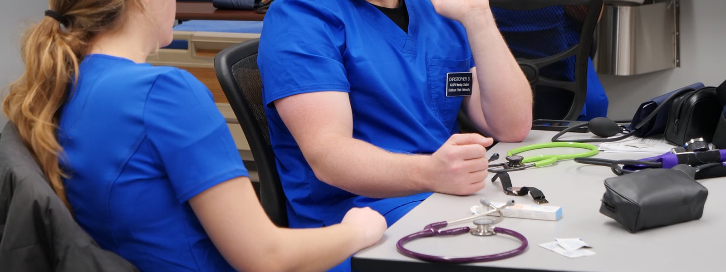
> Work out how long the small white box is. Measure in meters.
My estimate is 0.14 metres.
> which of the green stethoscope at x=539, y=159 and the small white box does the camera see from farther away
The green stethoscope.
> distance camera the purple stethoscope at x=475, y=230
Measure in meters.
Around 1.95 metres.
